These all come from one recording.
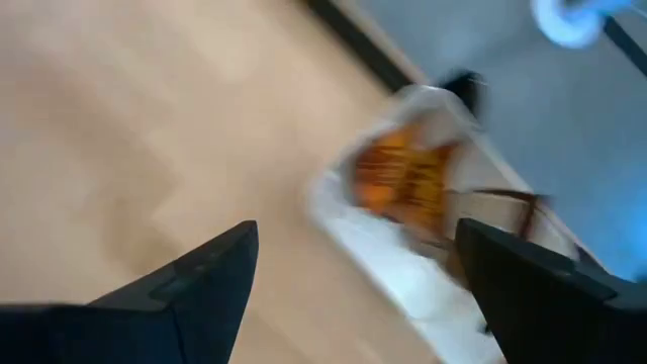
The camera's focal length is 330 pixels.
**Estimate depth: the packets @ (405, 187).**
approx. 22.4 cm

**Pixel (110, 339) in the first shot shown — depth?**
approx. 4.5 cm

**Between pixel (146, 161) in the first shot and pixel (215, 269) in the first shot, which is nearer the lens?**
pixel (215, 269) in the first shot

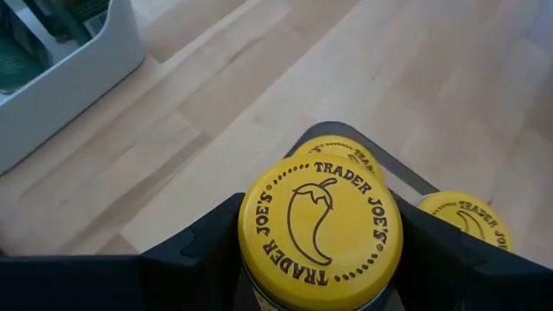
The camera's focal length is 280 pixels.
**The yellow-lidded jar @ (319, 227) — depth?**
approx. 7.9 cm

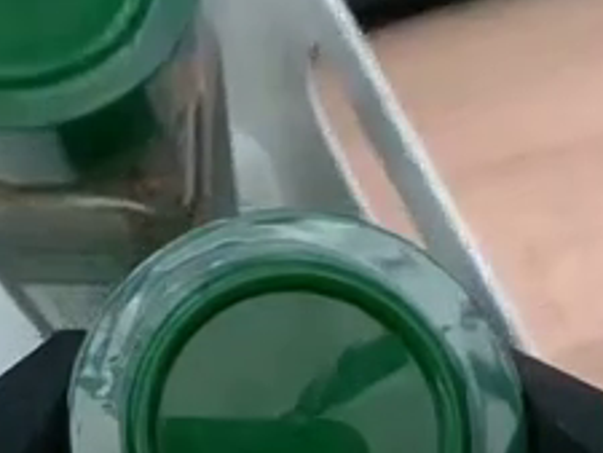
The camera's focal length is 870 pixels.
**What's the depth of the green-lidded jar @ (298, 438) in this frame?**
approx. 8.3 cm

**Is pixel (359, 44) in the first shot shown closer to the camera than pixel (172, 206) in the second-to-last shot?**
no

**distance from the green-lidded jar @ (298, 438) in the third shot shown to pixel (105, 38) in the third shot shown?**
approx. 5.6 cm

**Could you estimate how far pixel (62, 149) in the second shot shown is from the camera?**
approx. 23.3 cm

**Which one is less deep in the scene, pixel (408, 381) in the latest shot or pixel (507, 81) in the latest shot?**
pixel (408, 381) in the latest shot

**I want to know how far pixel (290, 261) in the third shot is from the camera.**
approx. 8.7 cm

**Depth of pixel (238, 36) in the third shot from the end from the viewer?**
approx. 30.6 cm

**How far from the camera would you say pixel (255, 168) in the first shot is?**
approx. 30.7 cm

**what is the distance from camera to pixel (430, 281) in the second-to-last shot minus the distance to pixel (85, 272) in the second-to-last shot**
approx. 3.5 cm

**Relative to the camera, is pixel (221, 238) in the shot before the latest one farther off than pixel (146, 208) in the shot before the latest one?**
no

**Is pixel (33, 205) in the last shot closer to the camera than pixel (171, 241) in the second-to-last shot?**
no

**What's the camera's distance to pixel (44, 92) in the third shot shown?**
approx. 10.5 cm

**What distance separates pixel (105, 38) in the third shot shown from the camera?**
approx. 10.7 cm

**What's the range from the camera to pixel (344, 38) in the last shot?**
approx. 14.9 cm

